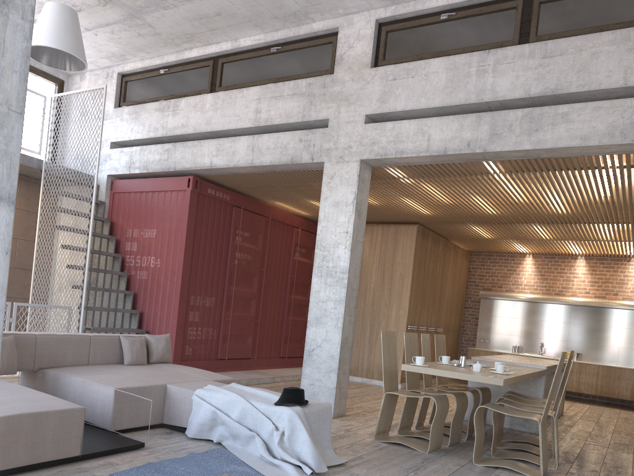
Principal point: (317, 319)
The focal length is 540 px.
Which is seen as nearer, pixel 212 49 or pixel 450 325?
pixel 212 49

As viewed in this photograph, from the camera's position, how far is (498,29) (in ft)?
19.9

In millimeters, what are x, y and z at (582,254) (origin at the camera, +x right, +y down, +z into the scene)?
(6030, -1483, 12312)

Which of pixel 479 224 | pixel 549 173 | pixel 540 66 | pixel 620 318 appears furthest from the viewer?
pixel 620 318

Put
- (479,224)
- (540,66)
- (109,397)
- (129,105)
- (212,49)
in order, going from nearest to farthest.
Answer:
(109,397) → (540,66) → (212,49) → (129,105) → (479,224)

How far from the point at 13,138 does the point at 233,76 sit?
6552 mm

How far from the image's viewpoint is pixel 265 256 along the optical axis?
10.2 meters

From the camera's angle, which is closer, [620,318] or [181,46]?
[181,46]

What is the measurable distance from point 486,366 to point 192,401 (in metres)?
3.35

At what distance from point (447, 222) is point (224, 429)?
696 cm

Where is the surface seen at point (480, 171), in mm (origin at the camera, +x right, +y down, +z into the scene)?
(2063, -1861, 6840)

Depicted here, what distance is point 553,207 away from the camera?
8212 mm

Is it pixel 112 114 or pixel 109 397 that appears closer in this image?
pixel 109 397

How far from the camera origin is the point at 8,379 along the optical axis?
7.12 m

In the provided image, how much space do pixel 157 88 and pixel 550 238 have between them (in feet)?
25.5

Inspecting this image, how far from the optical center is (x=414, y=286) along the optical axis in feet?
35.1

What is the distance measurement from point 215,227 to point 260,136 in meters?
1.93

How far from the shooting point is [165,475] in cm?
390

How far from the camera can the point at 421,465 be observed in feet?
16.4

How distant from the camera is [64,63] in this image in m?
4.27

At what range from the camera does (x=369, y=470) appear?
468 centimetres

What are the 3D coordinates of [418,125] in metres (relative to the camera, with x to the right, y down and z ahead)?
(1.19, -2.28, 6.39)

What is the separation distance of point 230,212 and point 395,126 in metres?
3.66
